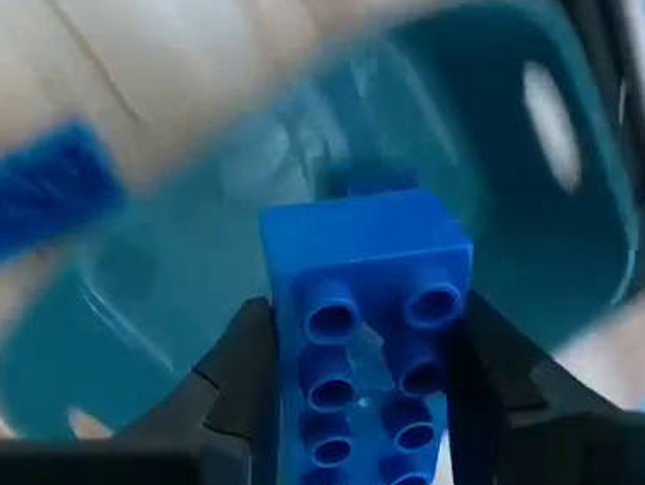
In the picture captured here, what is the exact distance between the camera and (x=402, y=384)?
0.09 meters

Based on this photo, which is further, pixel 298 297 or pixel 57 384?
pixel 57 384

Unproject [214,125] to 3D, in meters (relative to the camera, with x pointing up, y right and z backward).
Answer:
(0.047, -0.044, -0.219)

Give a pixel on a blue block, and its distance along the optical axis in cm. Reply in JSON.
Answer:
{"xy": [365, 341], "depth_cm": 9.3}

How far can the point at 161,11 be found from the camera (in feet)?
0.64

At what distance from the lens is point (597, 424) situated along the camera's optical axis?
0.04m

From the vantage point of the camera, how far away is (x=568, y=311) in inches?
8.77

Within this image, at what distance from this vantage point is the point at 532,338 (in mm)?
225

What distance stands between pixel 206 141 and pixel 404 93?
86mm

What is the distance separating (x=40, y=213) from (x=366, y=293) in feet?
0.49

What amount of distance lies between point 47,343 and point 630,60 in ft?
0.93

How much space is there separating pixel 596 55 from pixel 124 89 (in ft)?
0.66

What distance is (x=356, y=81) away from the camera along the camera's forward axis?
22.9 centimetres

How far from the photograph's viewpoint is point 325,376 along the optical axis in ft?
0.30

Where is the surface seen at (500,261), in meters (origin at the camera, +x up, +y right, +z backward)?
(-0.008, 0.077, -0.250)

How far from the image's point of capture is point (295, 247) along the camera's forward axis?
0.09m

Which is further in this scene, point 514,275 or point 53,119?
point 514,275

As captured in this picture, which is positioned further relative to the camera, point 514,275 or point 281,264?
point 514,275
